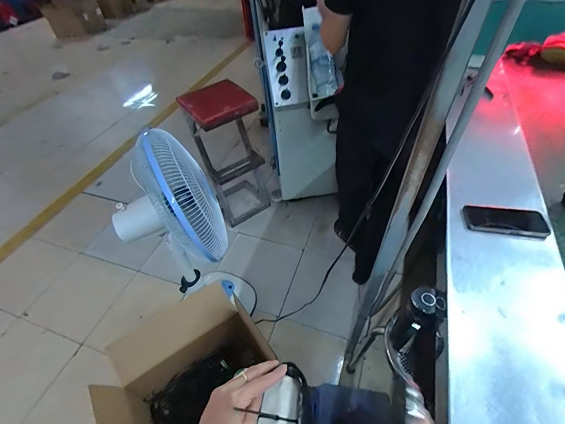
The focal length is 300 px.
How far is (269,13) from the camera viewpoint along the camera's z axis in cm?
151.3

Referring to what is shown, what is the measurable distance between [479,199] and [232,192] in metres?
1.491

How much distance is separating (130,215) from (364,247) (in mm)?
976

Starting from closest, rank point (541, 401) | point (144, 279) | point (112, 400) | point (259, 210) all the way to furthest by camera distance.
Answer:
point (541, 401)
point (112, 400)
point (144, 279)
point (259, 210)

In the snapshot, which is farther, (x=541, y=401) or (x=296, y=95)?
(x=296, y=95)

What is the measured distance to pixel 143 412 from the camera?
1148 mm

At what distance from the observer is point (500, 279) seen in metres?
0.641

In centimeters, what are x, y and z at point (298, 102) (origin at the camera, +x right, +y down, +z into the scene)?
(7.3, -49.3, 137.0)

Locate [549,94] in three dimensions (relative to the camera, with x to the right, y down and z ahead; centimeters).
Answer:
(111.3, -48.8, 126.4)

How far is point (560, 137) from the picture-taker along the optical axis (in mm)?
1049

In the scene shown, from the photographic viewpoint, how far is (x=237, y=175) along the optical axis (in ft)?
5.397

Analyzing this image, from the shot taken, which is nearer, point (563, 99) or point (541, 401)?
point (541, 401)

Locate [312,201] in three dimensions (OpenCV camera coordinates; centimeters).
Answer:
(18.6, -6.4, 188.3)

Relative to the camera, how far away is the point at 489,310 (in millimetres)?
597

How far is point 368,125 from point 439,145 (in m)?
0.678

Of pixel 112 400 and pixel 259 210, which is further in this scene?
pixel 259 210

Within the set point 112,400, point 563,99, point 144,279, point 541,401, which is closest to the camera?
point 541,401

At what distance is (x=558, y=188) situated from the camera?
0.851 meters

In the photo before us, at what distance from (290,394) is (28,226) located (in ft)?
7.243

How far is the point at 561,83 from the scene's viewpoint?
132.2 cm

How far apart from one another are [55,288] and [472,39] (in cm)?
207.8

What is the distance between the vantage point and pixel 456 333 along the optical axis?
22.21 inches

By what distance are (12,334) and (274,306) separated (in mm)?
1251
